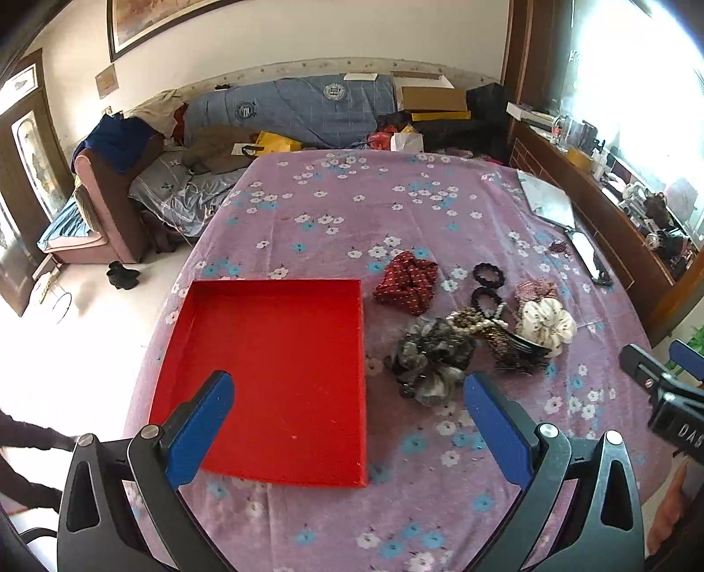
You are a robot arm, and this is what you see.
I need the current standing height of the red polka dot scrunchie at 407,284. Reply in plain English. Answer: The red polka dot scrunchie at 407,284 stands 1.4 inches high.
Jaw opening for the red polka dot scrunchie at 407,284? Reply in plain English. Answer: For the red polka dot scrunchie at 407,284, the width is 2.8 inches.
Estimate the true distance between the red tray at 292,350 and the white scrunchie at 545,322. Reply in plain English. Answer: The Euclidean distance from the red tray at 292,350 to the white scrunchie at 545,322 measures 13.1 inches.
